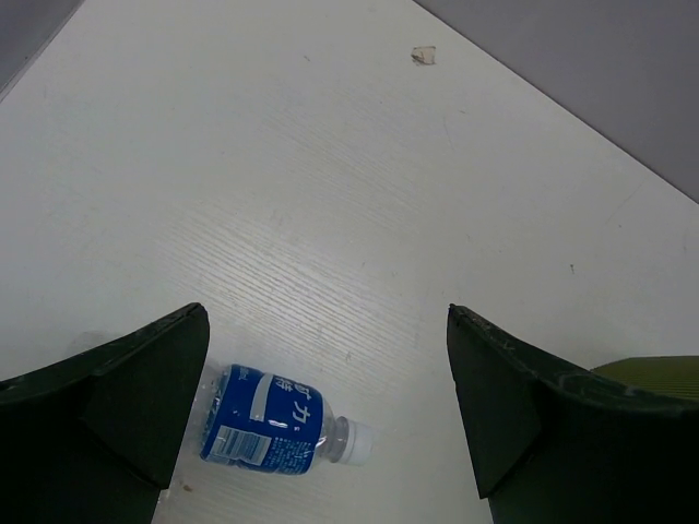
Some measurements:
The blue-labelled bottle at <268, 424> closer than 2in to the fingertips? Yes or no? No.
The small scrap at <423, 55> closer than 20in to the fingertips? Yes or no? Yes.
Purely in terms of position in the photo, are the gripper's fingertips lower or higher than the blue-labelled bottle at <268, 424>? Higher.
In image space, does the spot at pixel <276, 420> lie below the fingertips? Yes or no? Yes.
